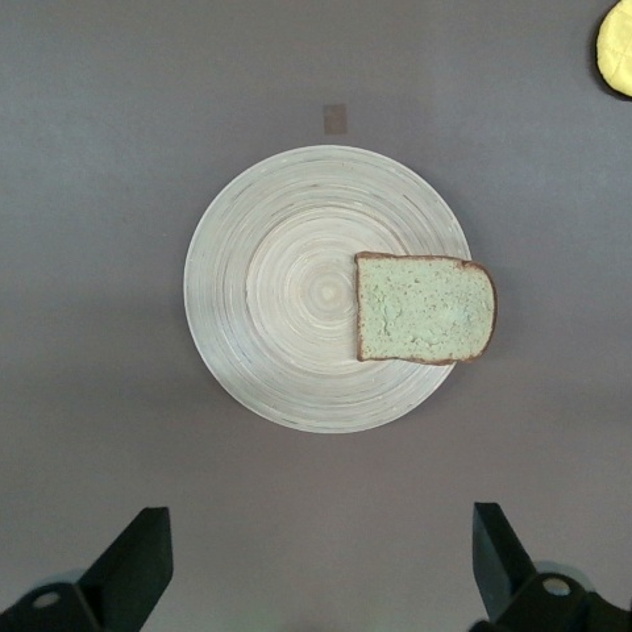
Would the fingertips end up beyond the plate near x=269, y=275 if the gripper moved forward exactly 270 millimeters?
no
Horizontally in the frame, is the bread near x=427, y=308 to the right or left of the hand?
right
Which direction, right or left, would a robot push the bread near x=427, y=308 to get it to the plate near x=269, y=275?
left
